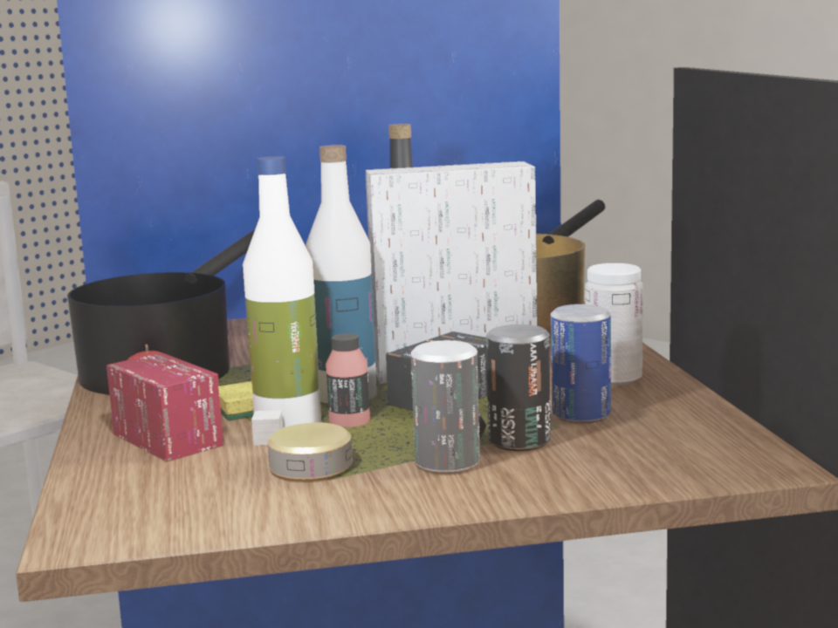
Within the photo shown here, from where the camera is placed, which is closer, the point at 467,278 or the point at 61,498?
the point at 61,498

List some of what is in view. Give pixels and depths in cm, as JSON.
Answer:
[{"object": "bottle", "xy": [281, 307], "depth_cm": 131.5}]

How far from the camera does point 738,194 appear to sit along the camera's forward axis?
172.9 cm

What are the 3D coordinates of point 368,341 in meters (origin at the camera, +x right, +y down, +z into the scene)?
(-0.060, 0.033, 1.443)

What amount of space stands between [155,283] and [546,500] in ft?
2.448

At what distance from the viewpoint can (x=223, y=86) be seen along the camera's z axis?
1890mm

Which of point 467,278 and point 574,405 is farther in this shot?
point 467,278

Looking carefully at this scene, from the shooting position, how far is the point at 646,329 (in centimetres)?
435.4

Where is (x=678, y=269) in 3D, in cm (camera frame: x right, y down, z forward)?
(42.0, -7.3, 196.8)

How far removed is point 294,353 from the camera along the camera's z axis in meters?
1.331

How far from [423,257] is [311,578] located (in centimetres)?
83.7

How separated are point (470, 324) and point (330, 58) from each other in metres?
0.607

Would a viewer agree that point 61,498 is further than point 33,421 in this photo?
No

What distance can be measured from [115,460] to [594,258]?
10.911ft

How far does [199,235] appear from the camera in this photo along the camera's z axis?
1936mm

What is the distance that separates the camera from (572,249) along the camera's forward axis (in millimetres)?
1810

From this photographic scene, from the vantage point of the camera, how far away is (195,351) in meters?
1.519

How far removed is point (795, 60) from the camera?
3773 millimetres
